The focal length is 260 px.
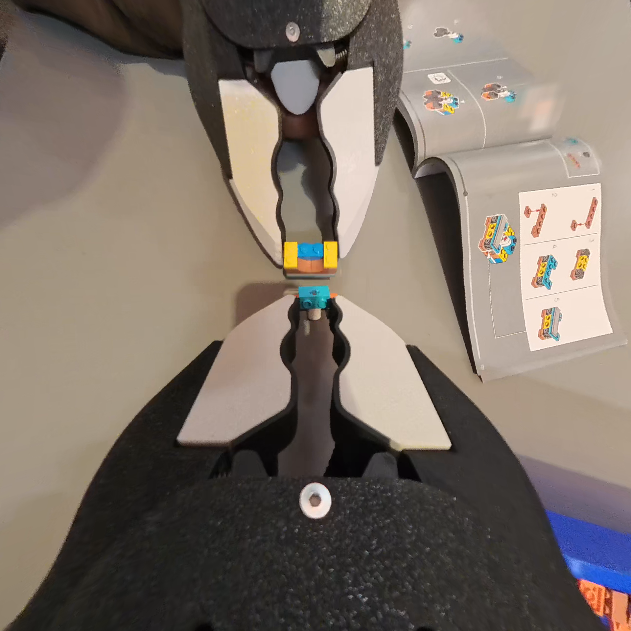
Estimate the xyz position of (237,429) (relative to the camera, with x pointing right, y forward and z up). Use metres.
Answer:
(-0.019, 0.066, -0.028)

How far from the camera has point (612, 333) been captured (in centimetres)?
20.5

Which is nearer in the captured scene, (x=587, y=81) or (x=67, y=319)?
(x=67, y=319)

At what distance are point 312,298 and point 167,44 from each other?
232mm

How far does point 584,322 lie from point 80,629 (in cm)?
29.3

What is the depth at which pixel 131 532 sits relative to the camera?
1.78 inches

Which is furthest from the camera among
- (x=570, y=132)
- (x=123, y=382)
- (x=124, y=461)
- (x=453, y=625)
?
(x=570, y=132)

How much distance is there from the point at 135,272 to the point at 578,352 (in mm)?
330

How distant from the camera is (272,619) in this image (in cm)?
3.7

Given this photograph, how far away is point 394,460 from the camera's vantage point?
6.1cm

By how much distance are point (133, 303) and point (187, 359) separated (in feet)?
0.176

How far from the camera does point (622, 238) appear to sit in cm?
22.4

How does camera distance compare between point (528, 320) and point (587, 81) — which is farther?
point (587, 81)

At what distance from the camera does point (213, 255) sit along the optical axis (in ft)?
0.626

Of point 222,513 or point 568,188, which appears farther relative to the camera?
point 568,188

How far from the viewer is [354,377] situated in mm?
82

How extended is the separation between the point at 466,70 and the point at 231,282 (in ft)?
0.881

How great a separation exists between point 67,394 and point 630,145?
49.7 centimetres

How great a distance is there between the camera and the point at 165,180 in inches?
7.78

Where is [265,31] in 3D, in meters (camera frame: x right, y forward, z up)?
(-0.021, 0.111, 0.119)

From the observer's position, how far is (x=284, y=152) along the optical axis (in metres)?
0.211

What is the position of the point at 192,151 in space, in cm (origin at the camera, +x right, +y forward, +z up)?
(-9.5, 20.4, 12.6)

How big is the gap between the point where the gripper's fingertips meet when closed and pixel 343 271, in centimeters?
6.2

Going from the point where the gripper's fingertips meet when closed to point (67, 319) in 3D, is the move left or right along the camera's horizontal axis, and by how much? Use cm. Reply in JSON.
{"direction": "left", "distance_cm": 16.2}

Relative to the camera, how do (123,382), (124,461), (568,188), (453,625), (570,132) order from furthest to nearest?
(570,132)
(568,188)
(123,382)
(124,461)
(453,625)

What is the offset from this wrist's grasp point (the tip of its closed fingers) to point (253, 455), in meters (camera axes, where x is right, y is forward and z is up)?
(-0.014, -0.085, -0.040)

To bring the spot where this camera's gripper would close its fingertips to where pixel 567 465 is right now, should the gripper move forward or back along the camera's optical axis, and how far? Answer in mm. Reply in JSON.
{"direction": "forward", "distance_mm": 41}
